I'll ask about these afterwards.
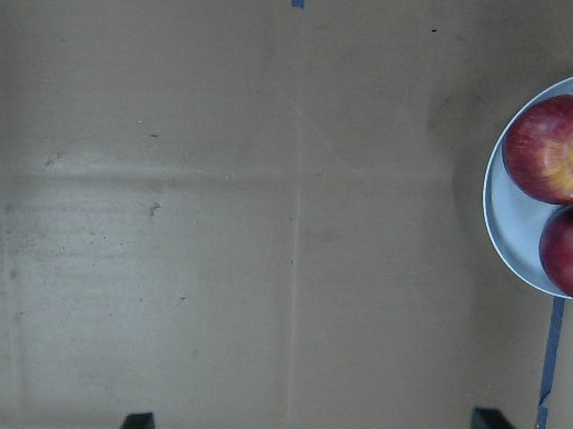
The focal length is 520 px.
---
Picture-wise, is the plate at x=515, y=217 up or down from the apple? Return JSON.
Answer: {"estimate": "down"}
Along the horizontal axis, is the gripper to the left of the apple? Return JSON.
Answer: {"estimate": true}
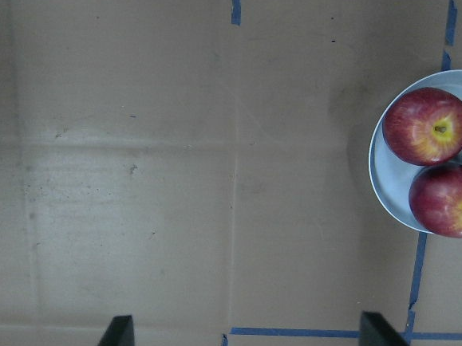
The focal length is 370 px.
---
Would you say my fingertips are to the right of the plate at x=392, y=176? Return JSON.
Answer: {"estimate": false}
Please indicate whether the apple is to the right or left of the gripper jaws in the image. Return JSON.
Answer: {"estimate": "right"}
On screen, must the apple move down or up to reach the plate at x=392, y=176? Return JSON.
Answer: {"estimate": "down"}
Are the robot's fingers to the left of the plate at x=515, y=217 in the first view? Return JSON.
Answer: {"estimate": true}
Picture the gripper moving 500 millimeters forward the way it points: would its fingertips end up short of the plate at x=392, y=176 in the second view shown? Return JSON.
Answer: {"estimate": false}
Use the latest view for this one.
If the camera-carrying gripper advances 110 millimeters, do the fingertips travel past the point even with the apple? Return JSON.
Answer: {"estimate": false}
